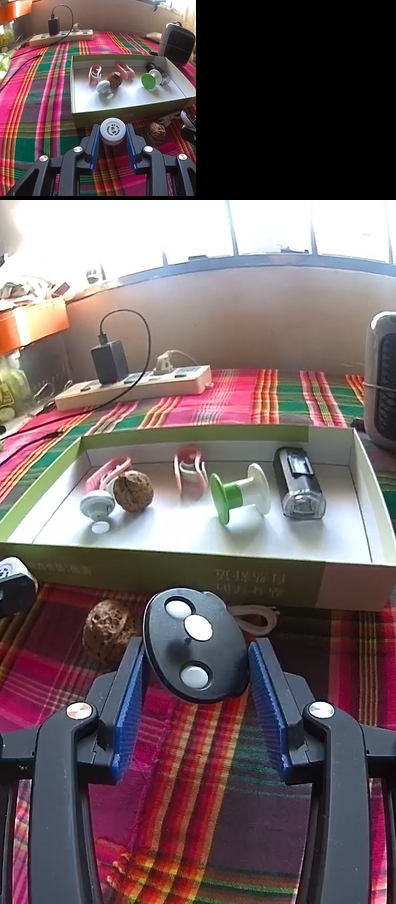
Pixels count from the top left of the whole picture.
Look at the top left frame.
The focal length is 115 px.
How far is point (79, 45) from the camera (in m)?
0.333
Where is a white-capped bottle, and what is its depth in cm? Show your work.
Position in the image: (113, 133)
Edge pixels: (113, 117), (113, 146)
Size in pixels = 146 - 117 = 29 px
Actual size ~ 3.0 cm
Distance = focal length * actual size / size in pixels = 115 * 3.0 / 29 = 11.9 cm
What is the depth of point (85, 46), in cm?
32.7
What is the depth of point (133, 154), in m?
0.073
